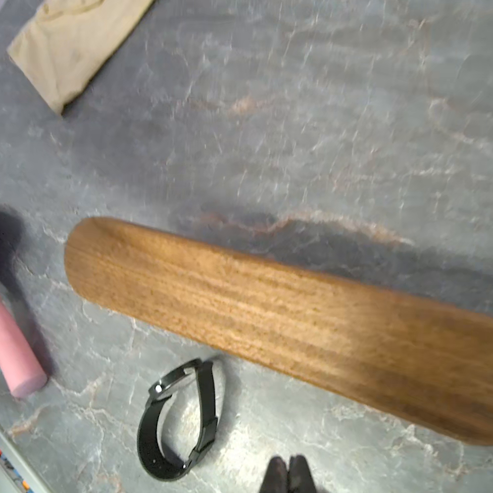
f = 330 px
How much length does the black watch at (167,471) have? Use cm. 8.0 centimeters
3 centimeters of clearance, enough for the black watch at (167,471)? no
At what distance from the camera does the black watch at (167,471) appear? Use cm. 23.6 centimeters
